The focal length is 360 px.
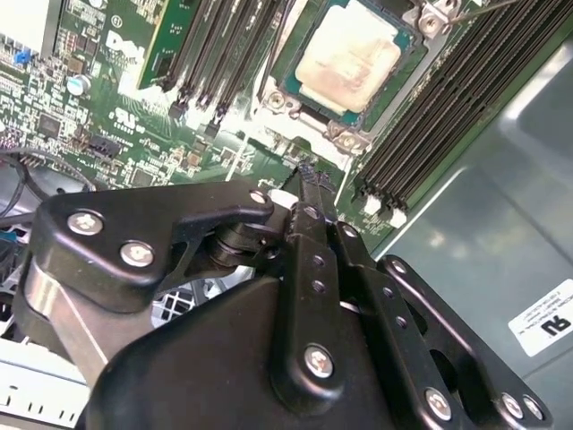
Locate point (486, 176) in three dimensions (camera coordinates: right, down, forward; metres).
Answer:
(0.110, -0.020, 0.192)

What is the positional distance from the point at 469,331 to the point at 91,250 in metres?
0.100

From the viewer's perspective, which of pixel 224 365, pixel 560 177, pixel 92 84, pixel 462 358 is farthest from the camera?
pixel 92 84

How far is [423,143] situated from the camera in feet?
0.681

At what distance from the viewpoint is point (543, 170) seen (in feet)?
0.534

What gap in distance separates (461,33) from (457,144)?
0.199ft

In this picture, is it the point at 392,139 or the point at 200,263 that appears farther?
the point at 392,139

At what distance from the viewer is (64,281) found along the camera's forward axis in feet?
0.216

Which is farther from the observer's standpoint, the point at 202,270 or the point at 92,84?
the point at 92,84

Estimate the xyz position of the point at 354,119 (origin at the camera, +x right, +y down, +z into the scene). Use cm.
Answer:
(3.9, -5.2, 19.7)

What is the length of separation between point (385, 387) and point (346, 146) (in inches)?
6.06

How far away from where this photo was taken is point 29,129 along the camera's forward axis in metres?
0.204

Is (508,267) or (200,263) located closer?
(200,263)

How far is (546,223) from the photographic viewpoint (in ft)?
0.494

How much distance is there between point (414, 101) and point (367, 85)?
3.1 cm

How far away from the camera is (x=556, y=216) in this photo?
0.485 feet

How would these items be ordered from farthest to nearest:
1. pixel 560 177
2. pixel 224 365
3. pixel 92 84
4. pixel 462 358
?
1. pixel 92 84
2. pixel 560 177
3. pixel 462 358
4. pixel 224 365

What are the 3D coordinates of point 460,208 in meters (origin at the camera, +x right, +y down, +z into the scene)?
(0.100, -0.003, 0.200)

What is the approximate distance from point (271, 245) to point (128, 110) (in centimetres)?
13.7

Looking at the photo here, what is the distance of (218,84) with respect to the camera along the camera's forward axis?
189 millimetres

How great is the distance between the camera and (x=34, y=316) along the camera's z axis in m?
0.073

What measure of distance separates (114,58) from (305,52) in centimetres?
9.9

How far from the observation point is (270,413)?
57 mm
